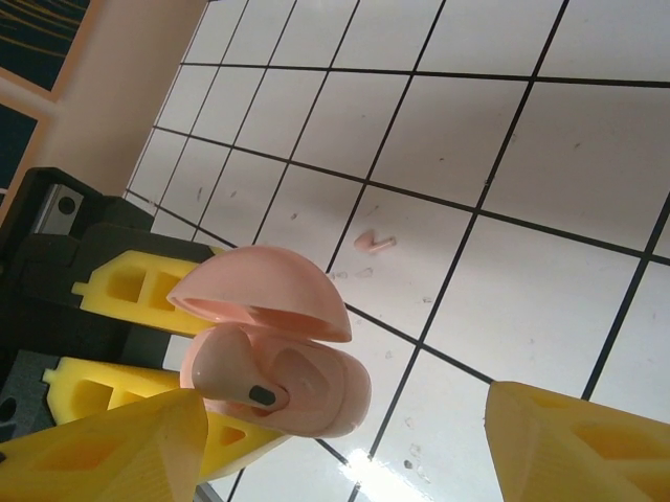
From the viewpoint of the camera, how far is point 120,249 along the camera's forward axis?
0.118m

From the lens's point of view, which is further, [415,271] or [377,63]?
[377,63]

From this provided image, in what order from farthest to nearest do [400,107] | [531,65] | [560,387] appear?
[400,107] > [531,65] > [560,387]

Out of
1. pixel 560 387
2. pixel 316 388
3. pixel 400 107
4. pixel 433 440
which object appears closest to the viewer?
pixel 316 388

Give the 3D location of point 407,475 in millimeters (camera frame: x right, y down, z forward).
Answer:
(48, 143, 268)

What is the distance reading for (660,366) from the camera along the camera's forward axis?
208mm

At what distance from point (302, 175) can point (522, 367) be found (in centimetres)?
25.2

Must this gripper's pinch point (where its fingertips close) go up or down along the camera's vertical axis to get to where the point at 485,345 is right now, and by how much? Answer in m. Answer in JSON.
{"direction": "down", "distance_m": 0.023}

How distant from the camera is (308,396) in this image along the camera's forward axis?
0.296ft

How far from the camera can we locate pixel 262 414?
94mm

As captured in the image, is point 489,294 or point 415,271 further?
point 415,271

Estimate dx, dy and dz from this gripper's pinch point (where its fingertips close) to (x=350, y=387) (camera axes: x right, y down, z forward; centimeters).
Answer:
(0.1, -0.5, -0.3)

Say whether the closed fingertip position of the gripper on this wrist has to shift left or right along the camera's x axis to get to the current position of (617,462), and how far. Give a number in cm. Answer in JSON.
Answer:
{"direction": "right", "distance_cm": 3.8}

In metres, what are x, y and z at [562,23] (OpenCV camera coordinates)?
(0.157, -0.160, 0.282)

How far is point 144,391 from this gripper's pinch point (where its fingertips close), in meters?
0.054

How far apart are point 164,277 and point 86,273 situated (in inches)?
0.86

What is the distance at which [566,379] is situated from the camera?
23.0 cm

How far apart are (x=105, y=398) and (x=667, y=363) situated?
0.250 metres

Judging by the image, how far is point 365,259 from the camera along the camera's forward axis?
0.328 metres

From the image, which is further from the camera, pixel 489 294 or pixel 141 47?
pixel 141 47

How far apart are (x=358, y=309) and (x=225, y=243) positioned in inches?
7.25

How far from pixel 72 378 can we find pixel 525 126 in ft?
0.949

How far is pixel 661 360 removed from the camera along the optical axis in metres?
0.209

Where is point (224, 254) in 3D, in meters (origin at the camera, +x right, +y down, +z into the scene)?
(-0.026, 0.000, 0.098)

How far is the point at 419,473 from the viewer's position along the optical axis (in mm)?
264

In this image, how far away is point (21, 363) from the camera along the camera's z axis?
0.111m

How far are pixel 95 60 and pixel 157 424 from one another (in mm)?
677
